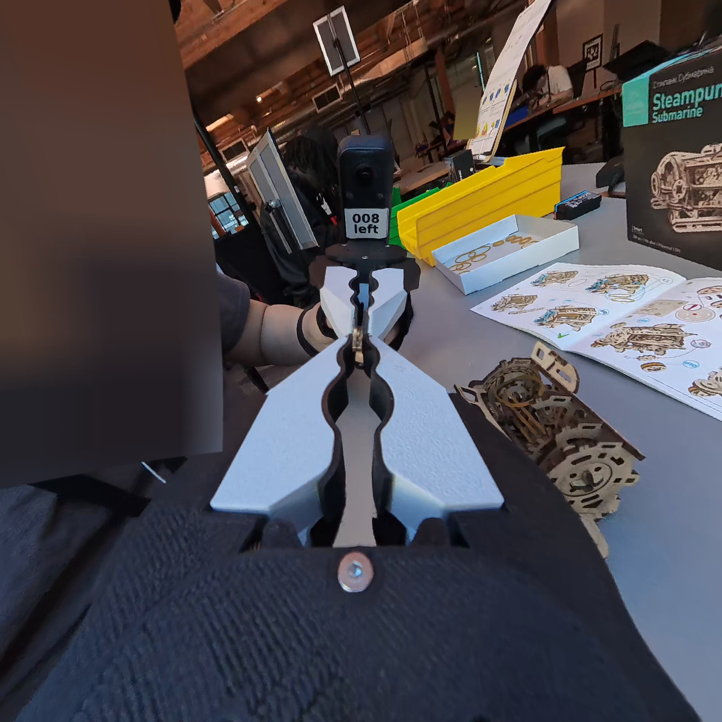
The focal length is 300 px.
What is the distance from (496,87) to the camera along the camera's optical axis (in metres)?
1.100

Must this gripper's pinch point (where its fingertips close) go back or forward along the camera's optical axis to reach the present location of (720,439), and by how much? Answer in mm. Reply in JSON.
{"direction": "forward", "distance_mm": 25}

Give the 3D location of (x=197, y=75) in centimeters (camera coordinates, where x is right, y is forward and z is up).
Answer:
(-220.6, 408.9, 385.6)

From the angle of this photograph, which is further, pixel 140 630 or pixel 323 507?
pixel 323 507

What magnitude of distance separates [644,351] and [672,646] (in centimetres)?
19.8

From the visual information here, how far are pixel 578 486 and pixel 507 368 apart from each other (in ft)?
0.252

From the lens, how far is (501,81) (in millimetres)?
1067

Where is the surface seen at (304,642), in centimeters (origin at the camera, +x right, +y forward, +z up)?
(-0.8, 4.3, -4.0)

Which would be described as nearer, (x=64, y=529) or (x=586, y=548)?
(x=586, y=548)

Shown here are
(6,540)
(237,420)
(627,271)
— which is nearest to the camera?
(6,540)

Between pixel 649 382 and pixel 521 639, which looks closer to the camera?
pixel 521 639

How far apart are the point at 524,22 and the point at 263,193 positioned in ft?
3.455

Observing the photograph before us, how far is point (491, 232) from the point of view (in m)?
0.586

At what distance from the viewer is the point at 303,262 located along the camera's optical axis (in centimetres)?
100.6

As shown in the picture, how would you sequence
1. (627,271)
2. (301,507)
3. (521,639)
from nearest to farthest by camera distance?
(521,639) → (301,507) → (627,271)

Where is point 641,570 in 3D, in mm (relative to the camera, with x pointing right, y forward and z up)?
(137, 148, -102)

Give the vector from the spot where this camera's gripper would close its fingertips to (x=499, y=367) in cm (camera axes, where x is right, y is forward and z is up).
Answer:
(9.3, 4.6, -1.8)

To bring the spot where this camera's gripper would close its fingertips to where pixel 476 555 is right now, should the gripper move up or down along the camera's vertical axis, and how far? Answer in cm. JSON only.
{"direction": "down", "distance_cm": 4.7}

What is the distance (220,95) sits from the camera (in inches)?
172.89

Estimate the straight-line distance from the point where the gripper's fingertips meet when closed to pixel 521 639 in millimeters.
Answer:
124

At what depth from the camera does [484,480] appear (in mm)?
69

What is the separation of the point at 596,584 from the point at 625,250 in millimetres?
472

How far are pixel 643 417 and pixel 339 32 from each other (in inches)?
121.03

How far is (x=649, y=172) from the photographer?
323 millimetres

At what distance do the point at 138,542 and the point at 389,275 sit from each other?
21.2cm

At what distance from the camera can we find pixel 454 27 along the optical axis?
497.2 cm

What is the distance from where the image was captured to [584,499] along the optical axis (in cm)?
15.0
